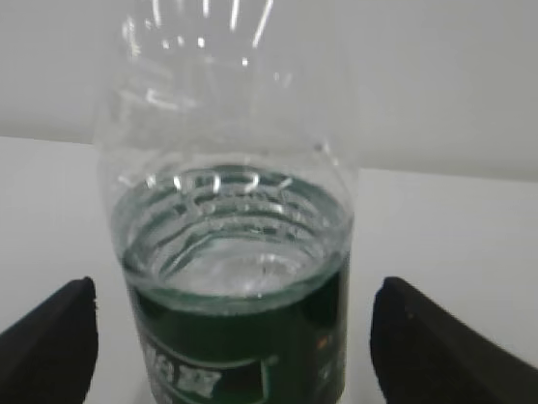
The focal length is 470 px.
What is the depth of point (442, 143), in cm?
31.2
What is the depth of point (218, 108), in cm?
33.5
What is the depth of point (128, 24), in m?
0.31
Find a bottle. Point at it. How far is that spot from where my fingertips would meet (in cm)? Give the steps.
Where the fingertips would meet: pixel (232, 293), depth ≈ 12.1 cm
Bottle: pixel (225, 136), depth ≈ 33.6 cm
Ahead = object depth - fingertip depth = 33.6 - 12.1 = 21.5 cm
Right of the fingertips ≈ -0.7 cm
Down from the fingertips ≈ -6.6 cm
Total distance = √(ahead² + right² + down²) = √(21.5² + (-0.7)² + (-6.6)²) = 22.5 cm
